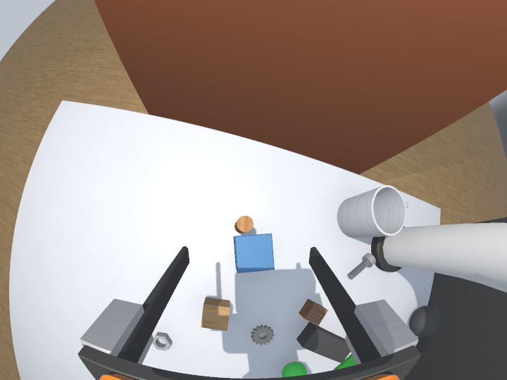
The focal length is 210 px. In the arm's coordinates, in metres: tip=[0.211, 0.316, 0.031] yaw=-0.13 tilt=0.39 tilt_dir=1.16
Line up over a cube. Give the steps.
Cube: pixel (253, 252)
Going straight down, the gripper lands at: (239, 248)
Gap right in the image ≈ 0.017 m
Gap up in the image ≈ -0.005 m
Image right, in the arm's axes = (cos(yaw), sin(yaw)) = (cos(-0.13), sin(-0.13)) = (0.992, -0.130)
Image up, in the arm's axes = (-sin(yaw), cos(yaw)) = (0.130, 0.992)
Move = gap right · image right + gap up · image up = 0.017 · (0.992, -0.130) + (-0.005) · (0.130, 0.992) = (0.016, -0.007) m
New position = tip + move = (0.211, 0.316) + (0.016, -0.007) = (0.227, 0.309) m
Length of the move = √(0.016² + (-0.007)²) = 0.017 m
Lined up before moving (within 0.02 m)? 0.017 < 0.02, so yes
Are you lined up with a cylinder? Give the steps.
Cylinder: pixel (243, 224)
Going straight down, the gripper lands at: (239, 248)
Gap right in the image ≈ 0.003 m
Gap up in the image ≈ 0.029 m
Image right, in the arm's axes = (cos(yaw), sin(yaw)) = (cos(-0.13), sin(-0.13)) = (0.992, -0.130)
Image up, in the arm's axes = (-sin(yaw), cos(yaw)) = (0.130, 0.992)
Move = gap right · image right + gap up · image up = 0.003 · (0.992, -0.130) + 0.029 · (0.130, 0.992) = (0.007, 0.028) m
New position = tip + move = (0.211, 0.316) + (0.007, 0.028) = (0.218, 0.344) m
Length of the move = √(0.007² + 0.028²) = 0.029 m
Lined up (within 0.02 m)? 0.029 ≥ 0.02, so no
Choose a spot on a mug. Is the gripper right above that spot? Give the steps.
Mug: pixel (362, 213)
Going straight down, the gripper lands at: (239, 248)
Gap right in the image ≈ 0.158 m
Gap up in the image ≈ 0.040 m
Image right, in the arm's axes = (cos(yaw), sin(yaw)) = (cos(-0.13), sin(-0.13)) = (0.992, -0.130)
Image up, in the arm's axes = (-sin(yaw), cos(yaw)) = (0.130, 0.992)
Move = gap right · image right + gap up · image up = 0.158 · (0.992, -0.130) + 0.040 · (0.130, 0.992) = (0.162, 0.019) m
New position = tip + move = (0.211, 0.316) + (0.162, 0.019) = (0.373, 0.335) m
Length of the move = √(0.162² + 0.019²) = 0.163 m
Lined up (within 0.02 m)? 0.163 ≥ 0.02, so no
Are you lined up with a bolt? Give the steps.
Bolt: pixel (365, 262)
Going straight down, the gripper lands at: (239, 248)
Gap right in the image ≈ 0.203 m
Gap up in the image ≈ -0.035 m
Image right, in the arm's axes = (cos(yaw), sin(yaw)) = (cos(-0.13), sin(-0.13)) = (0.992, -0.130)
Image up, in the arm's axes = (-sin(yaw), cos(yaw)) = (0.130, 0.992)
Move = gap right · image right + gap up · image up = 0.203 · (0.992, -0.130) + (-0.035) · (0.130, 0.992) = (0.197, -0.061) m
New position = tip + move = (0.211, 0.316) + (0.197, -0.061) = (0.408, 0.255) m
Length of the move = √(0.197² + (-0.061)²) = 0.206 m
Lined up (within 0.02 m)? 0.206 ≥ 0.02, so no
